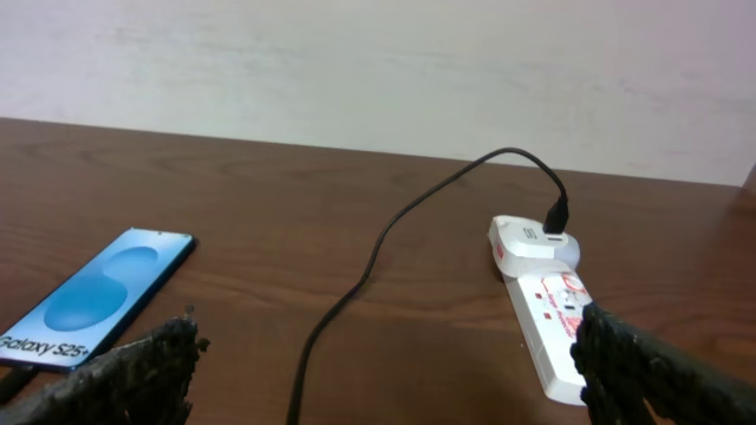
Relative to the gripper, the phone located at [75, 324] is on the left.
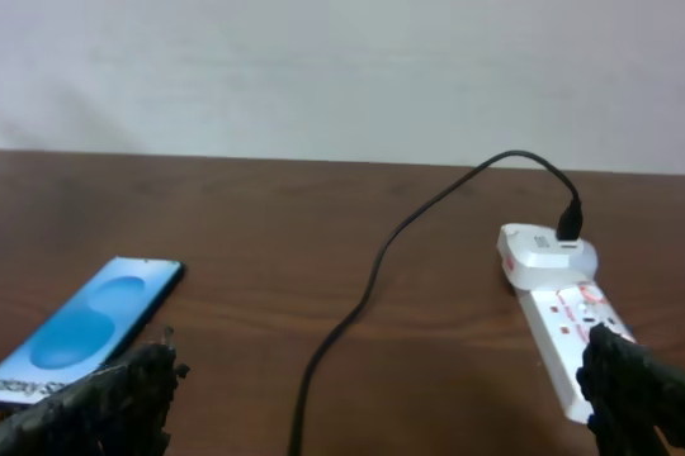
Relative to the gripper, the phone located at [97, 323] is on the left.
